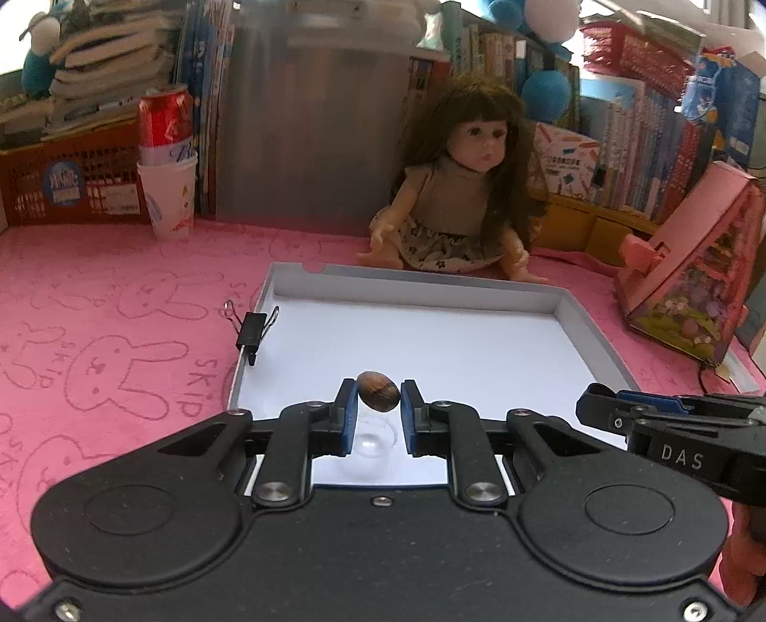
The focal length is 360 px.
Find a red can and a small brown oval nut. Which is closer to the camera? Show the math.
Red can: at (166, 119), depth ≈ 28.6 cm
Small brown oval nut: at (378, 395), depth ≈ 15.0 cm
Compare the depths: 15.0 < 28.6
Closer: small brown oval nut
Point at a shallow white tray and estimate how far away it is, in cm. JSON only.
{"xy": [567, 311], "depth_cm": 33.8}
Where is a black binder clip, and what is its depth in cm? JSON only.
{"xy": [253, 330], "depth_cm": 22.3}
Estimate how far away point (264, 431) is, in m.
0.090
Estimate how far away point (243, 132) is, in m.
0.384
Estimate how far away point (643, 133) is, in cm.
42.2
